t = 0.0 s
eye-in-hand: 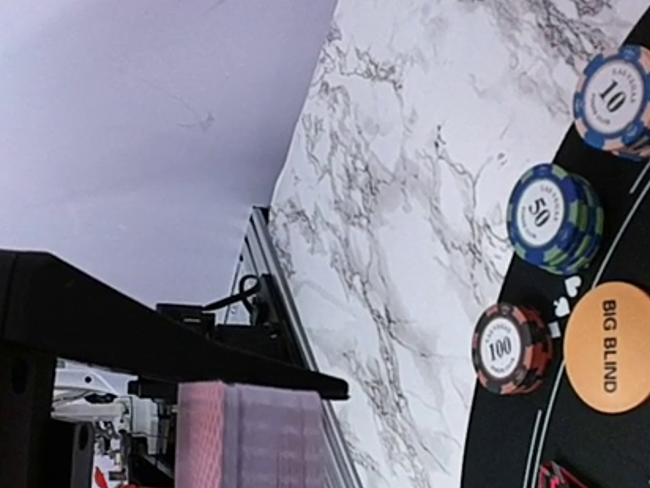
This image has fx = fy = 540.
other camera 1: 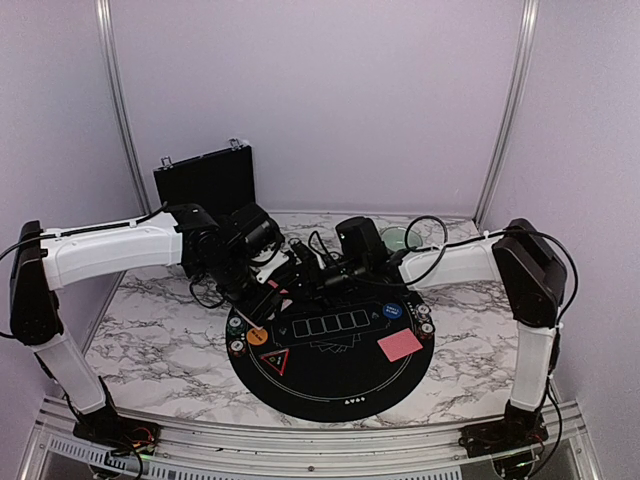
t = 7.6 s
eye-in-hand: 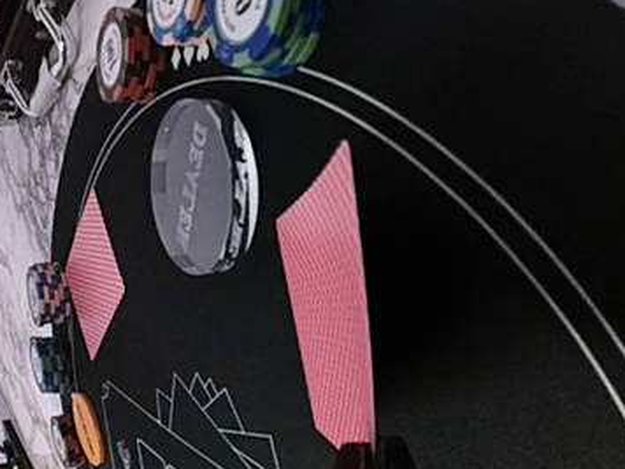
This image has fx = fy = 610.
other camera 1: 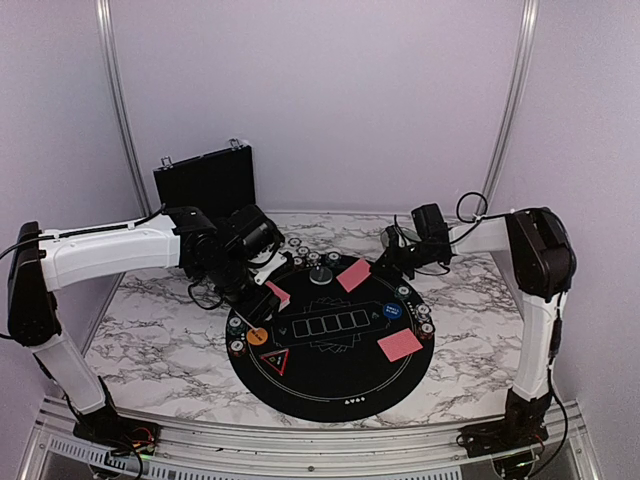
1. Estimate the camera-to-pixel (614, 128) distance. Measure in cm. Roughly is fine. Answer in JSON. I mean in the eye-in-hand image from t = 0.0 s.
{"value_cm": 17}
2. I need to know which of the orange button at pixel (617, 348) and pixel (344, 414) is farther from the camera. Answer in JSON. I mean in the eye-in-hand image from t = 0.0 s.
{"value": "pixel (344, 414)"}
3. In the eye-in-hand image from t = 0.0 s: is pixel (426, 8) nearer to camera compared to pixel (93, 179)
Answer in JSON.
{"value": true}
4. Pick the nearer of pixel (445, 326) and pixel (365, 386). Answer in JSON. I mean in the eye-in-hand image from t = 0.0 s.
{"value": "pixel (445, 326)"}
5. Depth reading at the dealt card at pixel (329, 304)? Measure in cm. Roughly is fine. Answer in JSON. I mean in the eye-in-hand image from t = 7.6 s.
{"value_cm": 16}
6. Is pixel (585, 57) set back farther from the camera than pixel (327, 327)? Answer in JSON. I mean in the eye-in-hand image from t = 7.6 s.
{"value": false}
